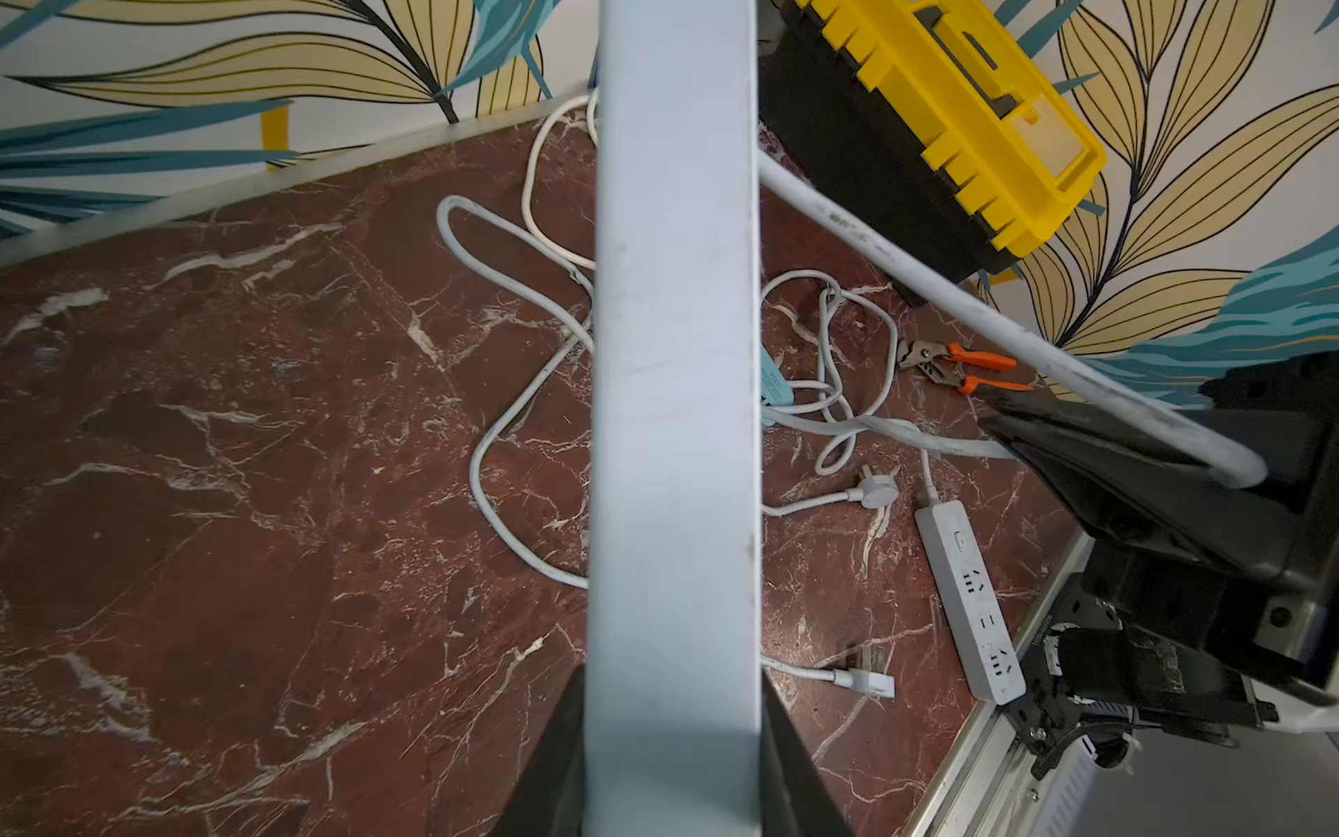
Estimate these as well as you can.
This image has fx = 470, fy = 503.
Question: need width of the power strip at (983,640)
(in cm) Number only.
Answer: 5.0

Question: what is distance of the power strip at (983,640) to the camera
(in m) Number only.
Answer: 0.446

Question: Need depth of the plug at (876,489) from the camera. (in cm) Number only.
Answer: 45.3

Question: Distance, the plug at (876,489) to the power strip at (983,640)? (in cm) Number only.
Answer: 16.7

